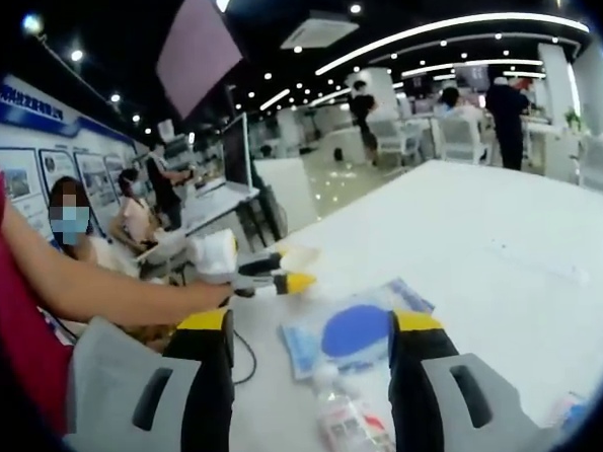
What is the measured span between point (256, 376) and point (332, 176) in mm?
4110

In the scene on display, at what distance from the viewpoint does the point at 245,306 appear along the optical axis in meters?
0.414

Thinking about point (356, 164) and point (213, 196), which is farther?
point (356, 164)

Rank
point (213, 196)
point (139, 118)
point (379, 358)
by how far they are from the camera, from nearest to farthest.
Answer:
1. point (379, 358)
2. point (213, 196)
3. point (139, 118)

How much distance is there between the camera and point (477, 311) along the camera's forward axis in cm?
22.6

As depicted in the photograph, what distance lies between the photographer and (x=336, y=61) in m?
3.864

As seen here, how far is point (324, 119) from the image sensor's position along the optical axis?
513.7 centimetres

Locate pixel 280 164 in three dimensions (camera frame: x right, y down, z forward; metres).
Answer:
(-0.210, -0.599, 2.044)

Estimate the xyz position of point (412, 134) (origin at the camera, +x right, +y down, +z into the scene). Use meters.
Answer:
(1.620, -1.331, 2.630)

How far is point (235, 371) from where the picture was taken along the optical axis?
27.4 centimetres

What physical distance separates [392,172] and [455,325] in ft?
10.959

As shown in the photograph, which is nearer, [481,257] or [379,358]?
[379,358]

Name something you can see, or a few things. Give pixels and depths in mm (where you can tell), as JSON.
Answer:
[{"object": "blue packet", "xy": [350, 334], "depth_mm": 282}, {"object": "cup", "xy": [297, 255], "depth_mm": 393}, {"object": "plastic bottle", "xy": [345, 421]}]

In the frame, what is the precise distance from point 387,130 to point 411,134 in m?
0.422

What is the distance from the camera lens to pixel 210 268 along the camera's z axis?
0.293 meters

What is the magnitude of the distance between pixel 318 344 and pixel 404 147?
2888mm

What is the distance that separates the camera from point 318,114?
16.642 feet

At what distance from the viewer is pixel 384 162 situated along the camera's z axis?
3.370 m
